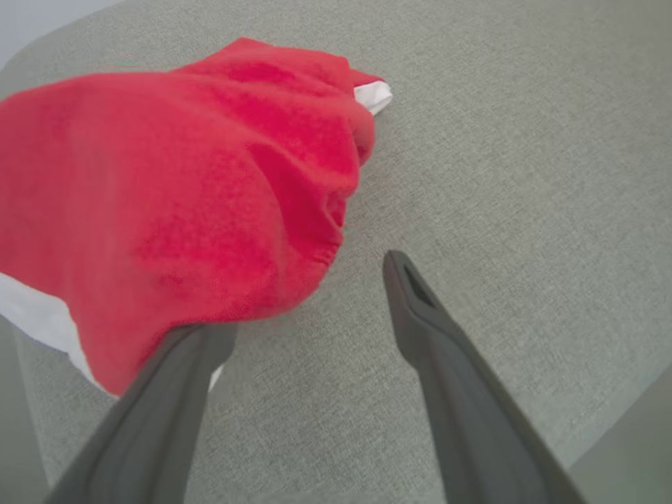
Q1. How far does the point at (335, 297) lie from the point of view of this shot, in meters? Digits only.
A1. 0.186

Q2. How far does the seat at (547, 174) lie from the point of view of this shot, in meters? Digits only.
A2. 0.221

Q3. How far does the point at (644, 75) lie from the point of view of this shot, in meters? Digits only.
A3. 0.261

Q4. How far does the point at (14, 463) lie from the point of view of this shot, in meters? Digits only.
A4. 0.381

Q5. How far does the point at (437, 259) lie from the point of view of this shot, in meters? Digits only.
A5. 0.195

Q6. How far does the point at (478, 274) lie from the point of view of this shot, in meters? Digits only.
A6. 0.195

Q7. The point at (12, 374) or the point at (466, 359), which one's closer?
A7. point at (466, 359)

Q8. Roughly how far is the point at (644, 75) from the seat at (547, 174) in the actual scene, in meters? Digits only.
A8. 0.130

